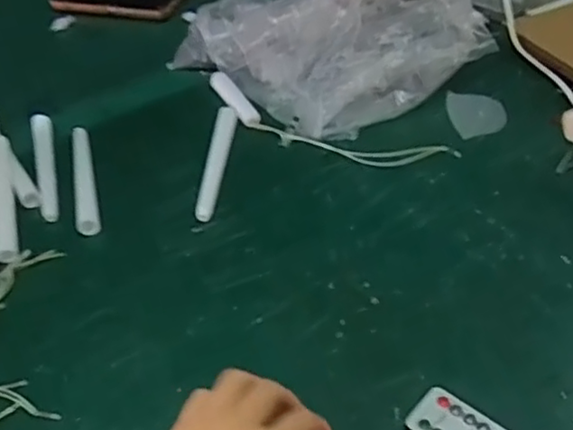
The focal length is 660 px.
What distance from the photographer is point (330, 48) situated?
0.714 metres

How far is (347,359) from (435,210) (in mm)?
178

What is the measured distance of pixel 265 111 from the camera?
0.704m

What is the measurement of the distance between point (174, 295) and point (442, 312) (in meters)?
0.207

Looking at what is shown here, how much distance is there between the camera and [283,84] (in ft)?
2.359

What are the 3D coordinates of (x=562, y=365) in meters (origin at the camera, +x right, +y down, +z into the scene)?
(0.193, 0.105, 0.459)

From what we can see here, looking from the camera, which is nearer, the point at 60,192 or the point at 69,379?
the point at 69,379

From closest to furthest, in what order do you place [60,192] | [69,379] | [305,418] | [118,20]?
[305,418] < [69,379] < [60,192] < [118,20]

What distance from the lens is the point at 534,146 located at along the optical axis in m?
0.638

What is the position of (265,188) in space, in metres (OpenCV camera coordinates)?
(-0.019, -0.024, 0.622)

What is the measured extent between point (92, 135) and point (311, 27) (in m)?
0.260

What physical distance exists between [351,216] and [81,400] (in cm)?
27.1

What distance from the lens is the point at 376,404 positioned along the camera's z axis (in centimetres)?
44.0

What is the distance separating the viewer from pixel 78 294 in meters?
0.531

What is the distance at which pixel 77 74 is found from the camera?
76.9 centimetres

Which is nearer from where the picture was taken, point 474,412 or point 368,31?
point 474,412

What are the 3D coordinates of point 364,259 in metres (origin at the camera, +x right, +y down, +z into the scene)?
(0.064, 0.037, 0.543)

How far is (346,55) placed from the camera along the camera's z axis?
27.53 inches

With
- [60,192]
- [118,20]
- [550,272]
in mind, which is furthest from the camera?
[118,20]

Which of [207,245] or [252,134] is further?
[252,134]

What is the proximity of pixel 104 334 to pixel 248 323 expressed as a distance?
0.359 feet

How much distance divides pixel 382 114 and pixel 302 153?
0.325 feet

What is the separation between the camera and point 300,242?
22.18 inches
